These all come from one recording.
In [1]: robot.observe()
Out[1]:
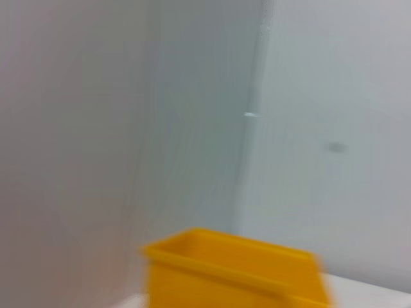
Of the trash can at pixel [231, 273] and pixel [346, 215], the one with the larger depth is pixel [346, 215].
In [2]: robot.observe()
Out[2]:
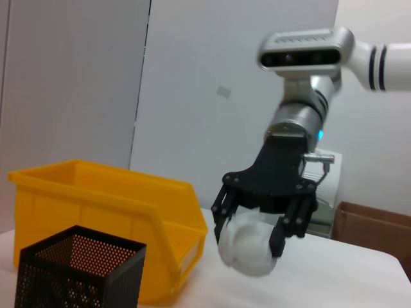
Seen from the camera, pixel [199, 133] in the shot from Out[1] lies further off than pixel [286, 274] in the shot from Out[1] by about 19.3 cm.
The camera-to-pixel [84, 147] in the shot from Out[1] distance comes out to 48.9 cm.
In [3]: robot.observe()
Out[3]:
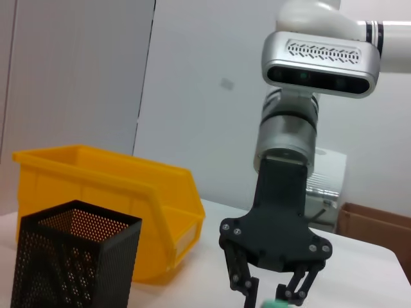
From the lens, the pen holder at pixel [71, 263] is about 29.5 cm away.
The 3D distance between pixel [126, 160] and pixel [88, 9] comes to 29.2 cm.
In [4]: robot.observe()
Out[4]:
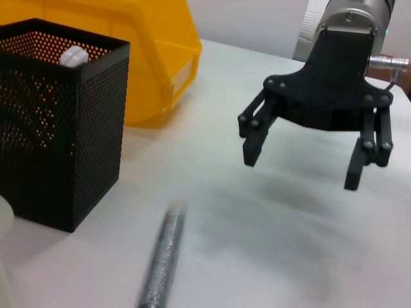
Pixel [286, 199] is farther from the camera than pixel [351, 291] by 7.9 cm.
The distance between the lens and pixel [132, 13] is 32.7 cm.
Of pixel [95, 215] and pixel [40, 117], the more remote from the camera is pixel [95, 215].
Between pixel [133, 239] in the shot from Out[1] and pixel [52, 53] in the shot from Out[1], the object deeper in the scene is pixel [133, 239] in the shot from Out[1].
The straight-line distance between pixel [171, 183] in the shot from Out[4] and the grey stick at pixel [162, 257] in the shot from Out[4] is 9.5 cm.
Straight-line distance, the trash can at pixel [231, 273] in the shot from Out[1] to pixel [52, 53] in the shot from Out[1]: 31.1 cm.
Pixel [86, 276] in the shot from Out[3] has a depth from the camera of 29.3 cm.
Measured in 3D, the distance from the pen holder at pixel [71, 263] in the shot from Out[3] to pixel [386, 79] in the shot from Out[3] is 280.4 cm.
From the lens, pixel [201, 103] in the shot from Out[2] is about 88.7 cm away.
